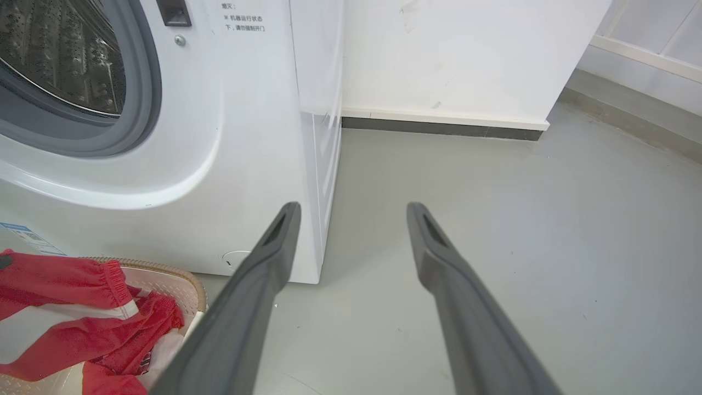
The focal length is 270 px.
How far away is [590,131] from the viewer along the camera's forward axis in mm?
972

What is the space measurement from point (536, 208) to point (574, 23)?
486 mm

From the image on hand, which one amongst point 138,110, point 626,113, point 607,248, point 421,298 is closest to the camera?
point 138,110

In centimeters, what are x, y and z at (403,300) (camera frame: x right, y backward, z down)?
(11.0, -54.0, 21.6)

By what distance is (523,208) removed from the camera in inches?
27.99

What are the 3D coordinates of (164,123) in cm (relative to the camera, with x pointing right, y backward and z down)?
(-20.9, -30.2, -7.9)

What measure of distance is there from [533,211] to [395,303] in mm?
461

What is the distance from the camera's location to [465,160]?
84.5 centimetres

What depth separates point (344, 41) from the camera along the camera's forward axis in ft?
2.482

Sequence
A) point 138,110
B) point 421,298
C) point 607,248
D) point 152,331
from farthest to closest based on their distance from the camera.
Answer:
point 607,248 → point 421,298 → point 152,331 → point 138,110

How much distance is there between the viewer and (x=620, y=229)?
0.664 metres

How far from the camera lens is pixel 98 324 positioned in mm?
381

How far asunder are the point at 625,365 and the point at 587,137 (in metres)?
0.792

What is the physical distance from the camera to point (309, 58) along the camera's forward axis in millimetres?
285

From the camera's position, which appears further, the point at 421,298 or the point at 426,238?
the point at 421,298

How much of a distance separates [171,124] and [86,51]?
0.398 metres

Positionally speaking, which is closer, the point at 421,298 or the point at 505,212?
the point at 421,298

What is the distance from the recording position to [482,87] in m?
0.809

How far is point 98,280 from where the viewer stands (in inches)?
12.90

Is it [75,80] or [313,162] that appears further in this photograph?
[75,80]

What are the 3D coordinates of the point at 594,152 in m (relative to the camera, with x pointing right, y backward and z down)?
(0.829, -0.884, -0.136)

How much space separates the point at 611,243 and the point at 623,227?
82 millimetres

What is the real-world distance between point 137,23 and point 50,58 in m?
0.387
